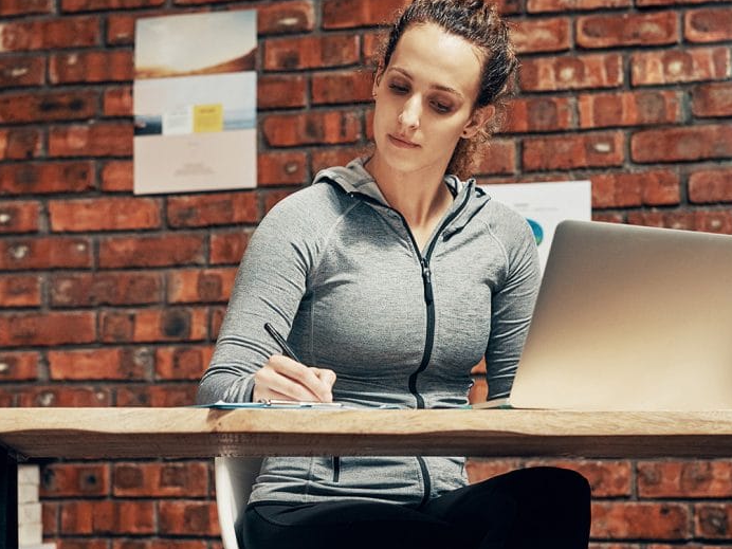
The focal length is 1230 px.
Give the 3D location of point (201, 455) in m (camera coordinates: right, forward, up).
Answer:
(-0.19, 1.39, -0.21)

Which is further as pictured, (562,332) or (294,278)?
(294,278)

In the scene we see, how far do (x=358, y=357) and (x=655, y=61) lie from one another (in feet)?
4.45

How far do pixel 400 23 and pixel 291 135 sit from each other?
100 cm

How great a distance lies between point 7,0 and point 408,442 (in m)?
2.20

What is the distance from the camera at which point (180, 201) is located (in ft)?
9.34

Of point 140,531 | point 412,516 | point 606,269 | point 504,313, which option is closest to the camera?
point 606,269

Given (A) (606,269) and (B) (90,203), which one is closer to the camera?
(A) (606,269)

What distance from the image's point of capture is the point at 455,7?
181 cm

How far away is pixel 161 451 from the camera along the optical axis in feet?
4.13

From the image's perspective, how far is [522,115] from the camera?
275 centimetres

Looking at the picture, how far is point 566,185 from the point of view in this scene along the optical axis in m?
2.71

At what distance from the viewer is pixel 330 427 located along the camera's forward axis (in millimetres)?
1083

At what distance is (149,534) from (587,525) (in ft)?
5.37

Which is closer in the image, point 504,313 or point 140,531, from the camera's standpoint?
point 504,313

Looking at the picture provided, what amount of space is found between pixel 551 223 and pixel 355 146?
48 cm

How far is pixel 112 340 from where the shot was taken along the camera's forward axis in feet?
9.33

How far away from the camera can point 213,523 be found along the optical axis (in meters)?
2.74

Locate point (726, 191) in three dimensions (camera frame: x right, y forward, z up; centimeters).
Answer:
(78, 265, 18)

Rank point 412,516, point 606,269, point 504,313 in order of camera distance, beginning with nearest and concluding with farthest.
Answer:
point 606,269
point 412,516
point 504,313

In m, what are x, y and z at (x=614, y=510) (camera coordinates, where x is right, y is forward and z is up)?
(0.53, 2.62, -0.50)

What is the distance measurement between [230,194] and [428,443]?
5.66 feet

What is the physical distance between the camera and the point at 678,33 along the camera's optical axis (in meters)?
2.70
